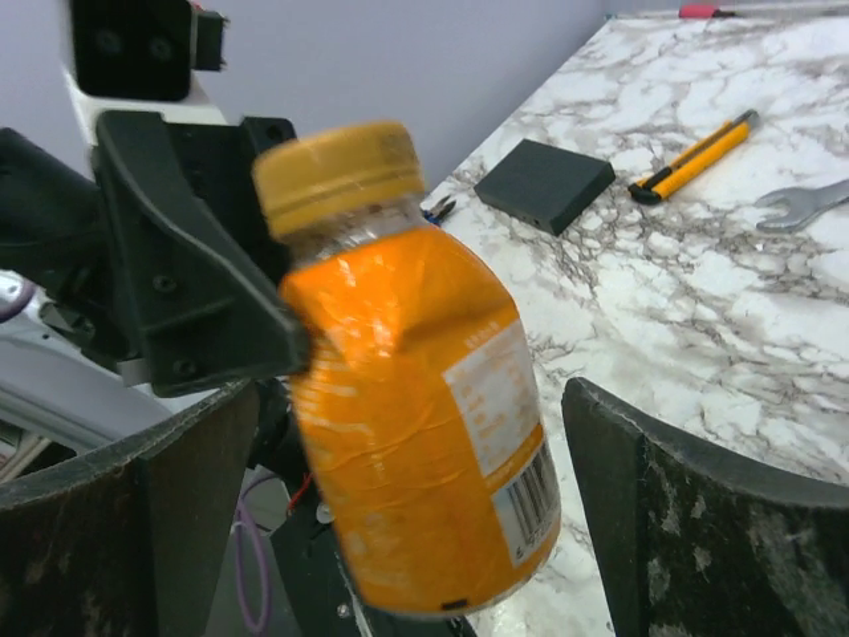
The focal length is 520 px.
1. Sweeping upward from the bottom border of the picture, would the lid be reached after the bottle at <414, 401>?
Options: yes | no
yes
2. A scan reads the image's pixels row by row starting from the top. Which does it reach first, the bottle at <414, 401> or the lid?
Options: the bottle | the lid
the lid
